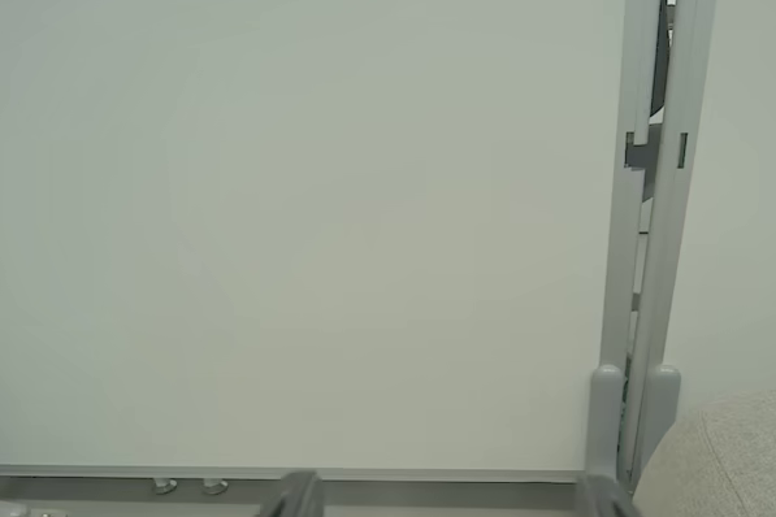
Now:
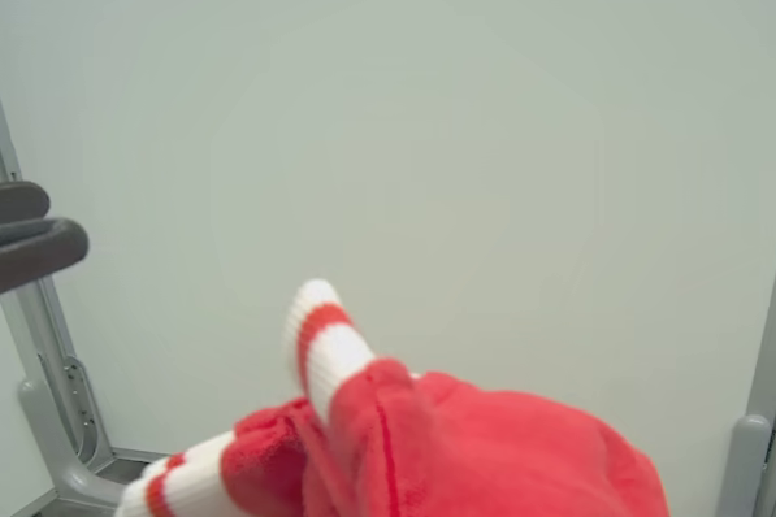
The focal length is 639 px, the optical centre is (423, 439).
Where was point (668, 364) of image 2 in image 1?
[526, 325]
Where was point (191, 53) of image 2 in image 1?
[22, 45]
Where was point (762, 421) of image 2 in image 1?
[614, 370]
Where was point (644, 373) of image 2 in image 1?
[505, 335]
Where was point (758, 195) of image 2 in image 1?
[586, 161]
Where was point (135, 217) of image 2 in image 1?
out of view
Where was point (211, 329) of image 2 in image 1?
[75, 329]
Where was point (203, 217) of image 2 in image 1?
[53, 213]
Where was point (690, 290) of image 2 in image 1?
[537, 253]
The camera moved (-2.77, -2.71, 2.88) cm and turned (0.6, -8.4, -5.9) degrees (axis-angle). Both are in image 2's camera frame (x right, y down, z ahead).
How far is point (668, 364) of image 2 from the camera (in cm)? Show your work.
Same point in image 1: (526, 325)
Lens distortion: small
With the camera's turn undone = (526, 325) rotated by (-0.6, 8.4, 5.9) degrees = (636, 344)
Disparity in x = 636 − 668 = -32 px
Pixels from centre = 636 − 423 = 213 px
Depth = (focal length × move right − pixels from centre × move ahead) / disparity = (639 × (-2.77) − 213 × 2.88) / (-32) = (-1770.03 − 613.44) / (-32) = -2383.47 / (-32) = 74.5 cm
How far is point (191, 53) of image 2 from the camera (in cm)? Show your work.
Same point in image 1: (22, 45)
Lens distortion: too large to triangulate
Depth by eye ≈ 72.0 cm
